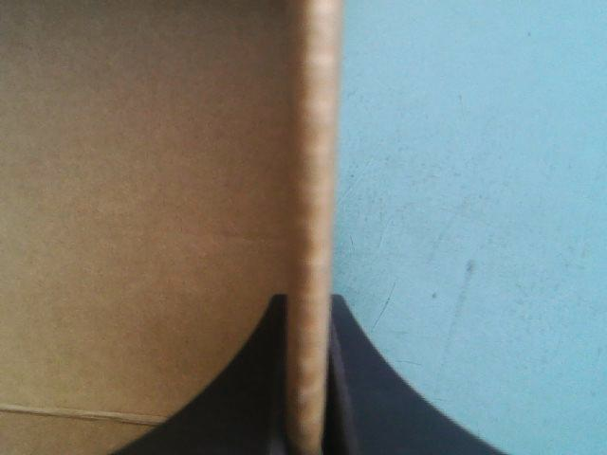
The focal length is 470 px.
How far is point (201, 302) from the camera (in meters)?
0.175

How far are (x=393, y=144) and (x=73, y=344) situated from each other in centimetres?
29.3

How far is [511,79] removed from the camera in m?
0.411

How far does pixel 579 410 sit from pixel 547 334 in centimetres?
5.8

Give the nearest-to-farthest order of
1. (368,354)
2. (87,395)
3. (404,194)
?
(368,354) → (87,395) → (404,194)

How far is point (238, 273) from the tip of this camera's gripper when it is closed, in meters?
0.054

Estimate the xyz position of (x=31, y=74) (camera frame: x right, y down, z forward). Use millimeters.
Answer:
(-92, -45, 161)

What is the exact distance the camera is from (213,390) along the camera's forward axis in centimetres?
7.6

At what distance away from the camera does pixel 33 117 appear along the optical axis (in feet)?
0.538

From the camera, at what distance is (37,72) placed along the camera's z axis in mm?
161

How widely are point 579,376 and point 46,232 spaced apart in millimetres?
375

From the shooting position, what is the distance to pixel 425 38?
42.0 centimetres

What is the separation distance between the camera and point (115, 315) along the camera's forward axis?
180 millimetres

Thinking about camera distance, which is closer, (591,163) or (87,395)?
(87,395)

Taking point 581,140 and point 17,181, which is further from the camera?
point 581,140

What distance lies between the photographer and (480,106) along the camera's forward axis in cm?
40.6

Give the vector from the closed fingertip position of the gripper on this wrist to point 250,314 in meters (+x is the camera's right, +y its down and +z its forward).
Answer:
(-0.020, 0.008, 0.051)

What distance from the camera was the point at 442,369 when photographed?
14.19 inches

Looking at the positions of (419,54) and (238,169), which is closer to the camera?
(238,169)

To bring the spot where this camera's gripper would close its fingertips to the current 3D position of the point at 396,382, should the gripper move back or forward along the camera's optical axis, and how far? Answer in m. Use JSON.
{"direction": "back", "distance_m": 0.041}

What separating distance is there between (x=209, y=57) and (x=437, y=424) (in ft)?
0.422

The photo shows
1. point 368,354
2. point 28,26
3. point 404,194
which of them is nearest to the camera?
point 368,354

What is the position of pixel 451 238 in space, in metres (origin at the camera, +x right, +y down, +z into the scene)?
(0.122, 0.027, 0.382)

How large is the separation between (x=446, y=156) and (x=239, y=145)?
0.278m

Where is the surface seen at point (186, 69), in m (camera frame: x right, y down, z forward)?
(-0.038, -0.045, 0.156)

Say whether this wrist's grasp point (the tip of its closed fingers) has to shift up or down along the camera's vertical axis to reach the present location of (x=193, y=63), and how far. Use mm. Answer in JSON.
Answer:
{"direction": "up", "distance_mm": 79}
